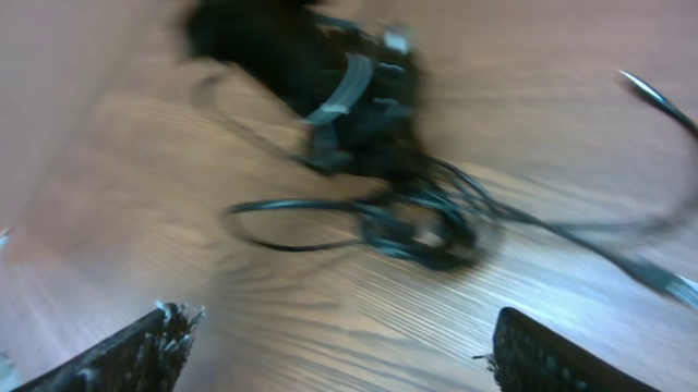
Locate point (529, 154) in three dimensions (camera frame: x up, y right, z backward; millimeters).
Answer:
(35, 160, -307)

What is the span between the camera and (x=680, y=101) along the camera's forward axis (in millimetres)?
274

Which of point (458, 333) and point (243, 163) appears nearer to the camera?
point (458, 333)

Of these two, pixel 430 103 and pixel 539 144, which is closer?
pixel 539 144

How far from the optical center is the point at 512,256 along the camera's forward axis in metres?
0.282

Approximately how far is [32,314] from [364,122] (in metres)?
0.592

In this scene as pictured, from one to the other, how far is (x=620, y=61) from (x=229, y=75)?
48.6 cm

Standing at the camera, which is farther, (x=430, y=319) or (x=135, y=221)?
(x=135, y=221)

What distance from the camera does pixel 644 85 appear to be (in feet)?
0.951

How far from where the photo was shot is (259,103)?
48.6 centimetres

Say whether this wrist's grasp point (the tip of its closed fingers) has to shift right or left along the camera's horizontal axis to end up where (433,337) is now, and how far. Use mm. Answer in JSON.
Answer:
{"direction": "right", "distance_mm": 70}

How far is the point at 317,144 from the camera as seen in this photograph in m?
0.265

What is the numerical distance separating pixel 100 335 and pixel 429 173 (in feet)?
1.454

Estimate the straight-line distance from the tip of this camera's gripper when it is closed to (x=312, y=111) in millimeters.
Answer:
157

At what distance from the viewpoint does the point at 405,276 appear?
1.020 ft

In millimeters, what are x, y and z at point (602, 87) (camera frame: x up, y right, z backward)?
(93, 222, -303)

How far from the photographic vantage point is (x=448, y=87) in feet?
1.209

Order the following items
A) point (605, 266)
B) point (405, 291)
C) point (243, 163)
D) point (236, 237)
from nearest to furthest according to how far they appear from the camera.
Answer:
point (605, 266) → point (405, 291) → point (236, 237) → point (243, 163)

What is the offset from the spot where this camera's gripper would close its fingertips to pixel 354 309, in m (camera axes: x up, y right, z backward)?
(-0.069, 0.008, -0.222)

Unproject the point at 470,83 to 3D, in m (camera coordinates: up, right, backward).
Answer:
(0.114, 0.127, -0.360)

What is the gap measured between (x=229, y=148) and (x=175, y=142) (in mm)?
118

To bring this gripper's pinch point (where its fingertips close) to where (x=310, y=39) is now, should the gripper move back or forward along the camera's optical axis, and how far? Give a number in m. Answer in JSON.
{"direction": "forward", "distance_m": 0.109}

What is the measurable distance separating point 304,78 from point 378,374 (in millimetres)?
235

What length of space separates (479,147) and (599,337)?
17.4 centimetres

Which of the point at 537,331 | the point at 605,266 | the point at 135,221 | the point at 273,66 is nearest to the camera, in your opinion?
the point at 537,331

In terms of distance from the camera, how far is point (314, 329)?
325 mm

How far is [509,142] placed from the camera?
1.046ft
